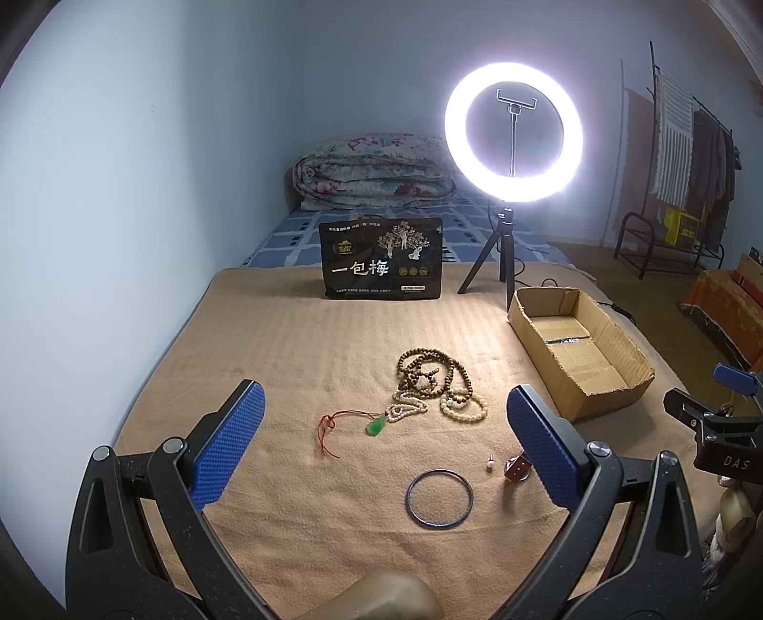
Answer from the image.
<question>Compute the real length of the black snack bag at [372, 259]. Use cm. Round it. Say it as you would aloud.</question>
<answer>twenty-three centimetres</answer>
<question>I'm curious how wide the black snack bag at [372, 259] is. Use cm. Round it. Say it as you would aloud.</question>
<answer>sixteen centimetres</answer>
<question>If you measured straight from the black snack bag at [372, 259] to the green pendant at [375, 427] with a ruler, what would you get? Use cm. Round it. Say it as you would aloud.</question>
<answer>thirty-three centimetres</answer>
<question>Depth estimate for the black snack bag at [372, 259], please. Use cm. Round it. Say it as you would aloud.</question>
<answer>fifty-seven centimetres</answer>
